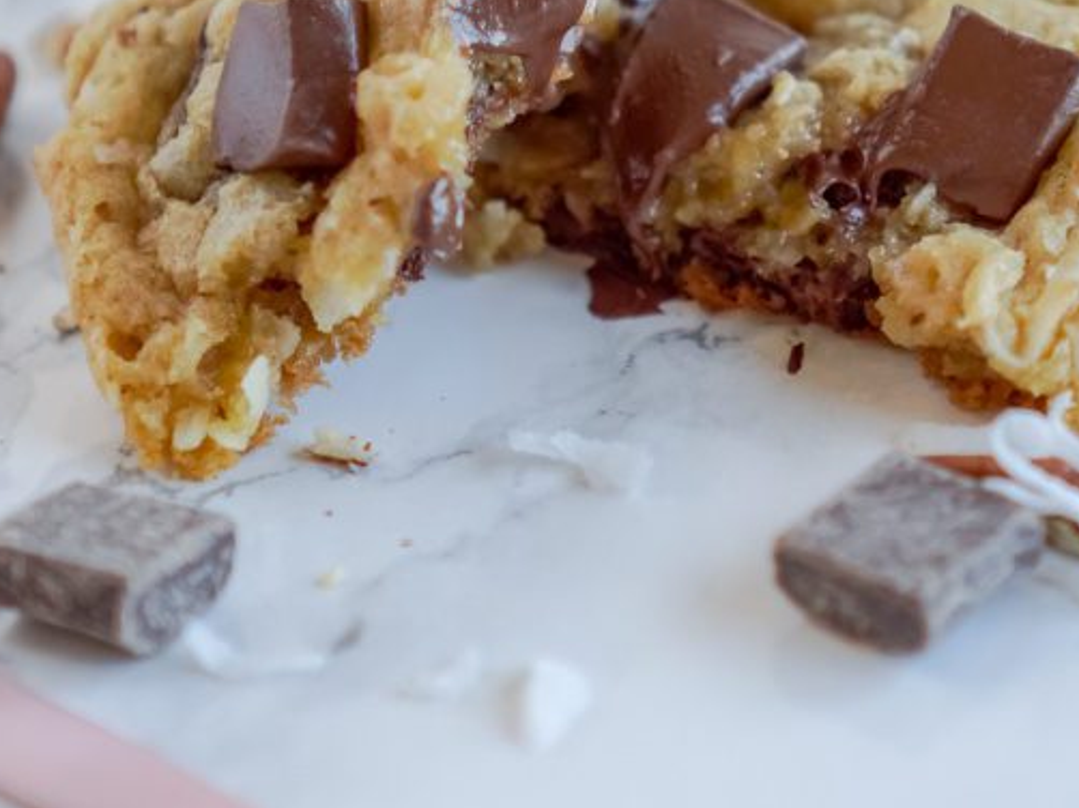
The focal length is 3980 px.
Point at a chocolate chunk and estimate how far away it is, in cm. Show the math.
Pixel: (903, 555)
Endpoints: (779, 583), (1041, 521)
Apparent size = √((1041 - 779)² + (583 - 521)²) = 269 px
Actual size ≈ 1.8 cm
Depth = focal length · actual size / apparent size = 3980 · 1.8 / 269 = 26.6 cm
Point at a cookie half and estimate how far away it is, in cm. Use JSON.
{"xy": [360, 11], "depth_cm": 27.8}
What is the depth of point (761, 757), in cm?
25.4
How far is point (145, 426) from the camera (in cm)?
27.6
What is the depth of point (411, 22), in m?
0.274
